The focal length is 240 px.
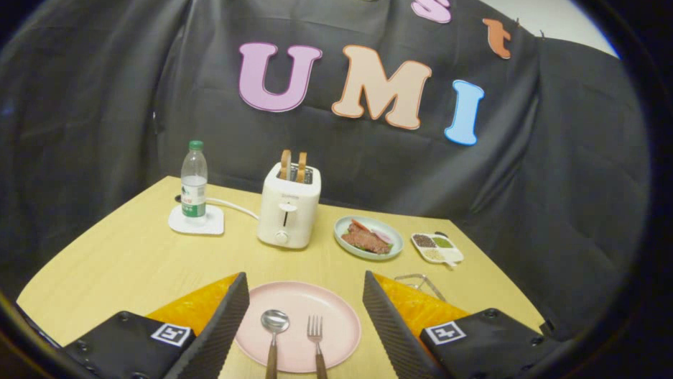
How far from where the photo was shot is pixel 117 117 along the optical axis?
0.541 metres

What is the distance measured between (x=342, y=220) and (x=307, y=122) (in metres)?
0.421

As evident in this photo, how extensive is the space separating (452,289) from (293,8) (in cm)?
117.5

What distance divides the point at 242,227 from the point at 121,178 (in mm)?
631

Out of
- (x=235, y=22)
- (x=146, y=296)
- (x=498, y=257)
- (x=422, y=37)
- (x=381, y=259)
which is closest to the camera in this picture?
(x=146, y=296)

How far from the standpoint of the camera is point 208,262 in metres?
0.389

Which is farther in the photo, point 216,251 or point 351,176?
point 351,176

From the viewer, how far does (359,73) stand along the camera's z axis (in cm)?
76.3

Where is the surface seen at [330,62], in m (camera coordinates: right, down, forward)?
(-0.012, -0.528, 0.737)

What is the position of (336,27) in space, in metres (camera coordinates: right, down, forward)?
(0.020, -0.696, 0.685)

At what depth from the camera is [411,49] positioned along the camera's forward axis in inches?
29.36

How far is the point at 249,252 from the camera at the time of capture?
18.01 inches

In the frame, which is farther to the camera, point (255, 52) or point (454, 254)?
point (255, 52)

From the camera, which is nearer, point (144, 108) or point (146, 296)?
point (146, 296)

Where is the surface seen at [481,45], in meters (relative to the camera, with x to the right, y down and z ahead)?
(0.733, -0.776, 0.752)

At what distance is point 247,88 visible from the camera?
2.413 feet

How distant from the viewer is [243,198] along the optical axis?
683 mm

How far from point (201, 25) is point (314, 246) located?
3.370 feet

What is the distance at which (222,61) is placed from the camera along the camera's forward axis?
0.673 meters

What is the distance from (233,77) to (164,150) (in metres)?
0.431

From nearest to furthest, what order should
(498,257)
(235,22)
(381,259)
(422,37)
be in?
(381,259)
(235,22)
(422,37)
(498,257)

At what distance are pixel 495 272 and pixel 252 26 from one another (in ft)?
4.241

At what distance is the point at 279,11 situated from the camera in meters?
0.629
